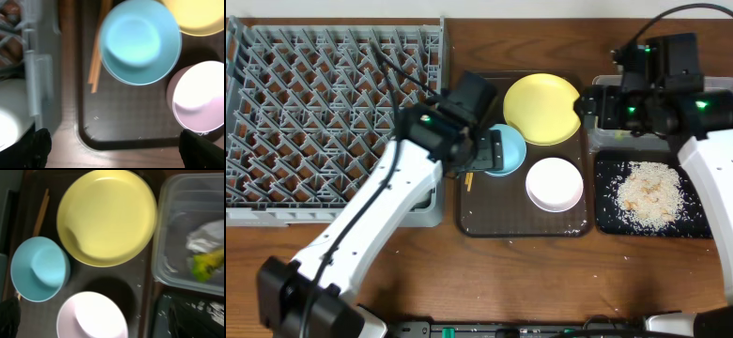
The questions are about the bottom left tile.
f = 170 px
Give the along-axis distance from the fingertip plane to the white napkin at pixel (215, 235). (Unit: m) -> roughly 0.161m
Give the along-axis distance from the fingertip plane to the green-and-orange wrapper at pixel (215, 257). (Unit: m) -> roughly 0.137m
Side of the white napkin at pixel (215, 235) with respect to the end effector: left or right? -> right
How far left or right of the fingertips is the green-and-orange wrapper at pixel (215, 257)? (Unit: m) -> right: 0.171m
